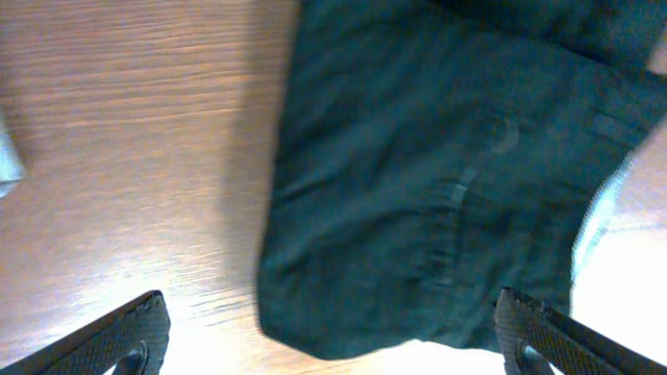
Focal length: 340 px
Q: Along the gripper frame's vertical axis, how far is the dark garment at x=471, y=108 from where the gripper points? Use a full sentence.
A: Viewed through the wrist-mounted camera, the dark garment is displaced vertically from the gripper's boresight by 1.8 centimetres up.
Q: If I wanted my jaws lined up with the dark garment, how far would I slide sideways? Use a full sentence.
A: I need to move sideways to line up with the dark garment, and the move is 9.7 centimetres right.
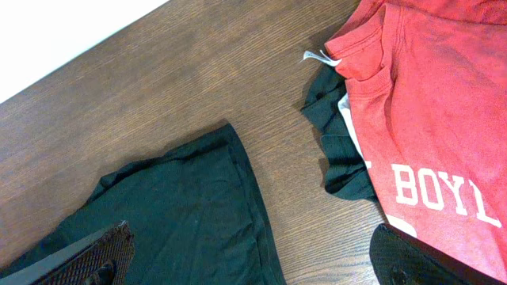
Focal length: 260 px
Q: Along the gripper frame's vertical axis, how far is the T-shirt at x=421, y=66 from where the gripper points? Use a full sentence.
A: Viewed through the wrist-mounted camera, the T-shirt at x=421, y=66 is displaced vertically from the gripper's boresight by 3.2 centimetres up.
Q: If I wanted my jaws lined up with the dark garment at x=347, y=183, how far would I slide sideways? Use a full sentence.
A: I need to move sideways to line up with the dark garment at x=347, y=183, and the move is 10.6 centimetres right.
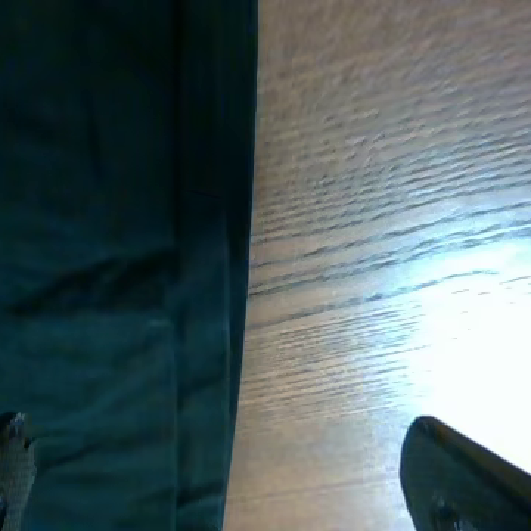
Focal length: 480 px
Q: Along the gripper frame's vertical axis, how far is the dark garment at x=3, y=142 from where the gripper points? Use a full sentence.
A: Viewed through the wrist-mounted camera, the dark garment is displaced vertically from the gripper's boresight by 4.8 centimetres up.
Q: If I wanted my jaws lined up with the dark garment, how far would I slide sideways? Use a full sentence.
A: I need to move sideways to line up with the dark garment, and the move is 5.8 centimetres left.
